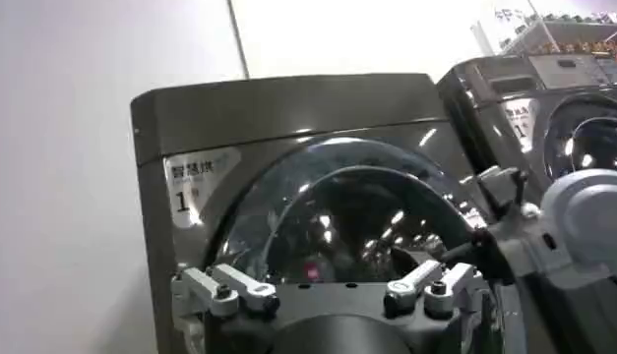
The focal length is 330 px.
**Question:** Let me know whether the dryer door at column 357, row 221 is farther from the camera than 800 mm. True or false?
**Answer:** false

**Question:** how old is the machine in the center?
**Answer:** Can't tell its age from a photo.

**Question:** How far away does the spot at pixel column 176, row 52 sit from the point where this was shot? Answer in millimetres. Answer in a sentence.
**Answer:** From where the picture was taken, the spot at pixel column 176, row 52 is about 1510 mm away.

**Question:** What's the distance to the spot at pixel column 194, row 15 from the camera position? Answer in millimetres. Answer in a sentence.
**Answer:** The range from the camera to the spot at pixel column 194, row 15 is 1615 mm.

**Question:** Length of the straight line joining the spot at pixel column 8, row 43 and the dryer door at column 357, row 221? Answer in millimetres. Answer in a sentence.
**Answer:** Going straight from the spot at pixel column 8, row 43 to the dryer door at column 357, row 221 covers 1612 mm.

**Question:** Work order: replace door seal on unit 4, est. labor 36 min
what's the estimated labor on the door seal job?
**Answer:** 36 min

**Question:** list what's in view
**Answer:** Two dark front-loading laundry machines with labels on them, a pale wall, and parts of the robot's gripper and arm.

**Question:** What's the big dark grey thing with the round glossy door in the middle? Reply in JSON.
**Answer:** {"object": "front-loading laundry machine"}

